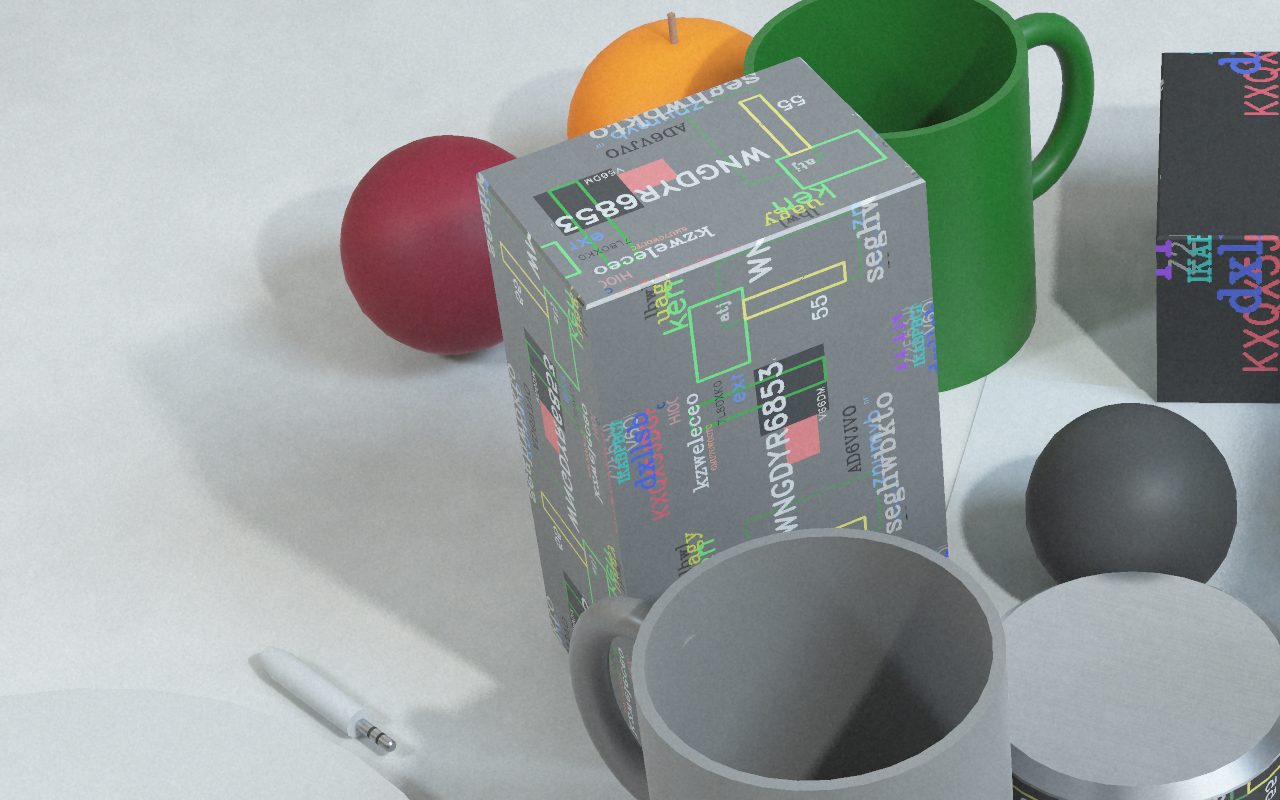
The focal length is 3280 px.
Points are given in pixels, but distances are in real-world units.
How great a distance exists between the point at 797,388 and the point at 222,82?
0.400 m

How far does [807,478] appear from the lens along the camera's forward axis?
83.1 cm

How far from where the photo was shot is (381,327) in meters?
0.997

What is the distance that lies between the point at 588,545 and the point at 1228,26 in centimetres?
37.9

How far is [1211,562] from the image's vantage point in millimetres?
871

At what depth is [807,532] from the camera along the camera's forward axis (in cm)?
78.1

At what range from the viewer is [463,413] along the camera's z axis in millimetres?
994

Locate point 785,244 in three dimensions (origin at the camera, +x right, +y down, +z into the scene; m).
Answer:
(0.035, -0.037, 0.784)

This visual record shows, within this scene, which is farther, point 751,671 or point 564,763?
point 564,763

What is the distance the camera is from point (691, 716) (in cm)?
79.4

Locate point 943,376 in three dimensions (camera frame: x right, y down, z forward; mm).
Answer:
(90, -7, 975)

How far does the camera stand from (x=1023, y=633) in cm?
84.4

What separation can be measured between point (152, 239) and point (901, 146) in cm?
28.4

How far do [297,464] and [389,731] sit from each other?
121 mm

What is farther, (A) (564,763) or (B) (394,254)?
(B) (394,254)

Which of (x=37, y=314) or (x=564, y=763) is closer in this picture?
(x=564, y=763)

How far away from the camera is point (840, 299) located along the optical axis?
31.57 inches
